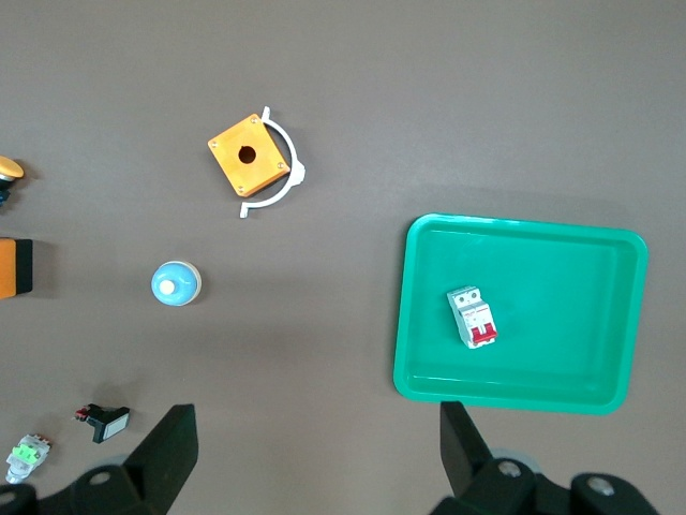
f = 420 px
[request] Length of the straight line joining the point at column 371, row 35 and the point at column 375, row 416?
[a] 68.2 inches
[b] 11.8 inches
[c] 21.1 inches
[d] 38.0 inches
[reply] c
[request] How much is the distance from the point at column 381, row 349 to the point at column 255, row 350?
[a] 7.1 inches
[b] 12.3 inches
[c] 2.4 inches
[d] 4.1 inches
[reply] a
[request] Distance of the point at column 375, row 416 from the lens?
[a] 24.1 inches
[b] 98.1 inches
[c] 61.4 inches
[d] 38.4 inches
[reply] a
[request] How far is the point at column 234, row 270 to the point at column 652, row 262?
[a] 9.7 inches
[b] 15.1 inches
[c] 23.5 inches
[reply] c
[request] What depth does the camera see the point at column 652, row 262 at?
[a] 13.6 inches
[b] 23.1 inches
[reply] b
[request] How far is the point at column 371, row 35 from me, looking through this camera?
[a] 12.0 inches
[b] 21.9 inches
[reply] b
